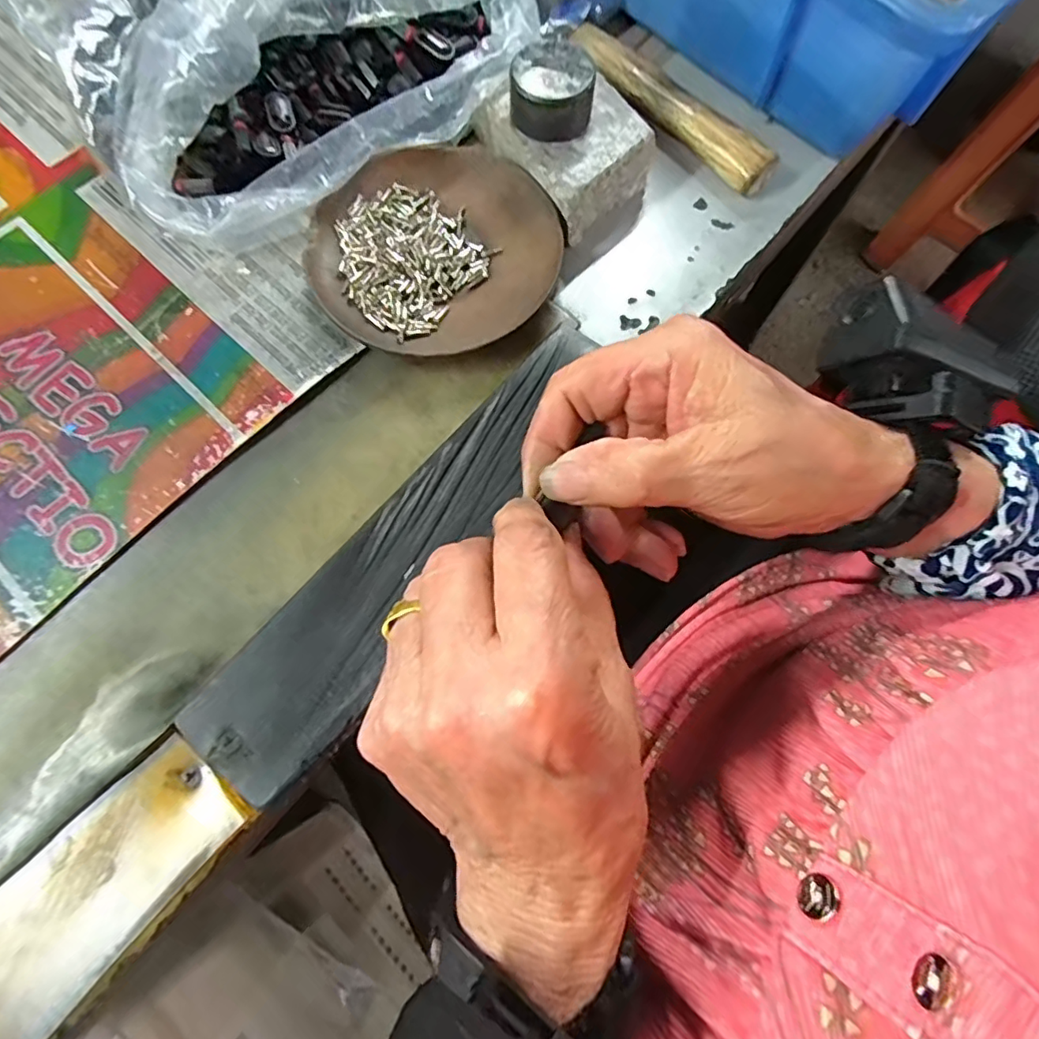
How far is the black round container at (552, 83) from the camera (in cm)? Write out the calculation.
Edges: (551, 36), (551, 142)
Actual size ≈ 4.9 cm
Apparent size = 142 − 36 = 106 px
Focal length ≈ 560 px
Depth = focal length × actual size ÷ apparent size = 560 × 4.9 ÷ 106 = 25.9 cm
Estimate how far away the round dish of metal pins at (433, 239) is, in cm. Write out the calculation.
Edges: (305, 250), (564, 250)
Actual size ≈ 12.2 cm
Apparent size = 564 − 305 = 259 px
Depth = focal length × actual size ÷ apparent size = 560 × 12.2 ÷ 259 = 26.4 cm
